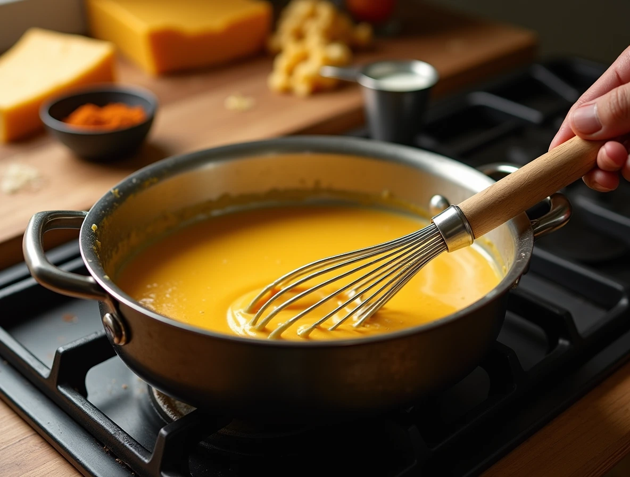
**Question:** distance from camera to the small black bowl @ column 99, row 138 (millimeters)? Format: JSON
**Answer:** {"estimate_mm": 771}

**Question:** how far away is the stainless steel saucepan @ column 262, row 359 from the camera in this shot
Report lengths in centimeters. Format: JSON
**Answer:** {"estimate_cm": 49.7}

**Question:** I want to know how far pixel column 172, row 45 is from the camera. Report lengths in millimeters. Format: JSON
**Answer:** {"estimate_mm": 931}

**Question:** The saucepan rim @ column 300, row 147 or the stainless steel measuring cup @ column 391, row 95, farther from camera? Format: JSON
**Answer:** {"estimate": "stainless steel measuring cup"}

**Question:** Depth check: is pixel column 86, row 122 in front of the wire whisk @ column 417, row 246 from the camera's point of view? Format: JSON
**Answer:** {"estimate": false}

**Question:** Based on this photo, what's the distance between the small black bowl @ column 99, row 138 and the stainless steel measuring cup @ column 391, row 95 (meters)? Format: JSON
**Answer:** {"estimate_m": 0.209}

